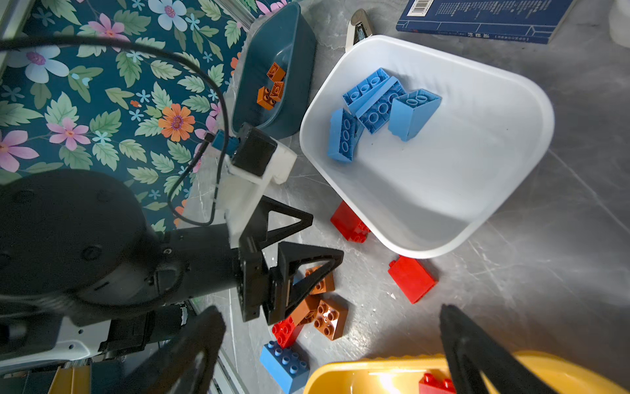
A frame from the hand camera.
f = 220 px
- Say the depth of pixel (261, 84). Round it. Tell me briefly.
- I'd estimate 50 centimetres.
- Tell me the distance between the camera and pixel (132, 285). Round it. Tell me briefly.
- Roughly 14 centimetres.
- Between pixel (157, 192) and pixel (301, 83), what's the distance? Round it. Tell me briefly.
- Straight line: 59 centimetres.
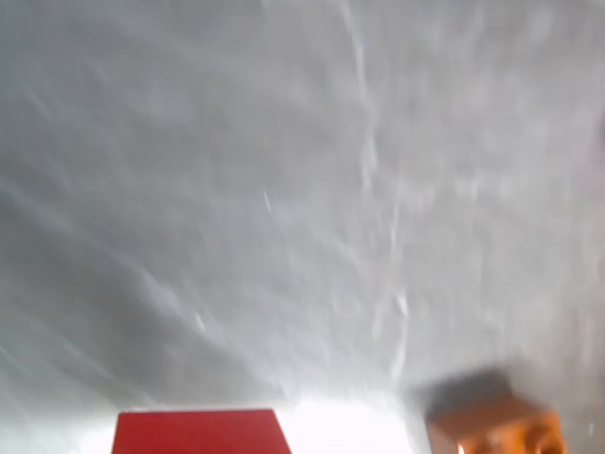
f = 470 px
- Say the depth of pixel (134, 295). Round it. Tell me briefly.
- I'd estimate 14 centimetres.
- Tell me the distance between the camera and pixel (450, 307). Round it. Tell me briefly.
- Roughly 17 centimetres.
- Between pixel (134, 295) and pixel (296, 439), what's the distance? Round it. Tell me briefly.
- Straight line: 7 centimetres.
